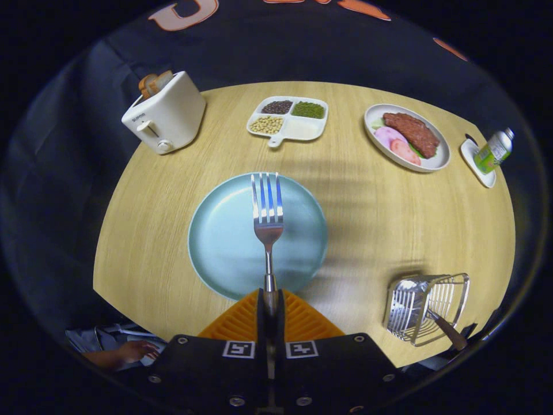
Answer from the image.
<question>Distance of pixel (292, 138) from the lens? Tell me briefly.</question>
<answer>333 mm from the camera.</answer>
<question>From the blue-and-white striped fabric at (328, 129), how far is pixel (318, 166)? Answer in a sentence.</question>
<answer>I can't see the blue-and-white striped fabric here.</answer>
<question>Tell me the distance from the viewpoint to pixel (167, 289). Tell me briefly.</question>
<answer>275 mm or so.</answer>
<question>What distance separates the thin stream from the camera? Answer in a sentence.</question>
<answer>I can't tell, because I don't see any thin stream.</answer>
